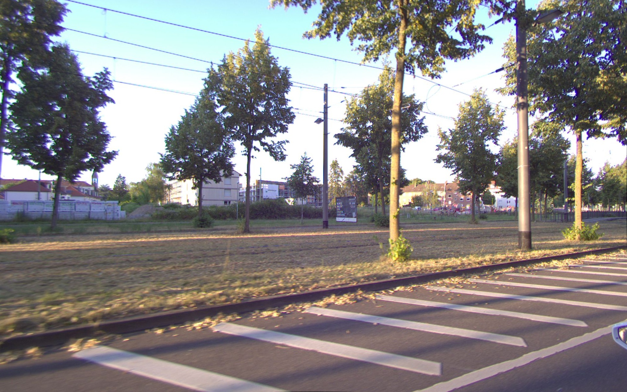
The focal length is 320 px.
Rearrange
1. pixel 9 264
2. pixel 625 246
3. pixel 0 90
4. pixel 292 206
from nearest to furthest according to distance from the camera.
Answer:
1. pixel 9 264
2. pixel 625 246
3. pixel 0 90
4. pixel 292 206

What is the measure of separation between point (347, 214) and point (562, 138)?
69.2ft

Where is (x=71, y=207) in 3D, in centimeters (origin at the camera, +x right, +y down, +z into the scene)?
(-2475, 85, 3255)

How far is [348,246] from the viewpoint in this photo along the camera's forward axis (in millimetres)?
10106

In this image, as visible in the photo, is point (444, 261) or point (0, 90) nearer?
point (444, 261)

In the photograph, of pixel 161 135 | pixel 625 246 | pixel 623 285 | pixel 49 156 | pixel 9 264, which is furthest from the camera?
pixel 161 135

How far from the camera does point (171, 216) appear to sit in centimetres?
3611

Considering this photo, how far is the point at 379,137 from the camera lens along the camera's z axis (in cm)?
2244

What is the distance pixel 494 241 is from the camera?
11.9m

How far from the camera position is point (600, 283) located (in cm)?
611

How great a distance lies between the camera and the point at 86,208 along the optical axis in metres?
33.2

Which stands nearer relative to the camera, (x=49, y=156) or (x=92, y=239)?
(x=92, y=239)

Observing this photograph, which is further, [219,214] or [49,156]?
[219,214]

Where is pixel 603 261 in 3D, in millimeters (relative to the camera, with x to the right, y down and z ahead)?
(7458, 1577, 8327)

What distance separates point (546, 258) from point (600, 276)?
184 centimetres

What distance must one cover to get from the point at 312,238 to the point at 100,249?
6920 mm

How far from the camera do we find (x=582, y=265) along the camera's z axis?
7797 mm

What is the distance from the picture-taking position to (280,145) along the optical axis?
18.4 metres

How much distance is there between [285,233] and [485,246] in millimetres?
8606

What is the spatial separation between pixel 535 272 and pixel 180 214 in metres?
35.9

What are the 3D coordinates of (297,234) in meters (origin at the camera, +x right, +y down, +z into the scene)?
(-0.83, 1.54, 14.37)

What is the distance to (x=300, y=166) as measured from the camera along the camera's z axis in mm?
32135

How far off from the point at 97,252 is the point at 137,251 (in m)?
0.94
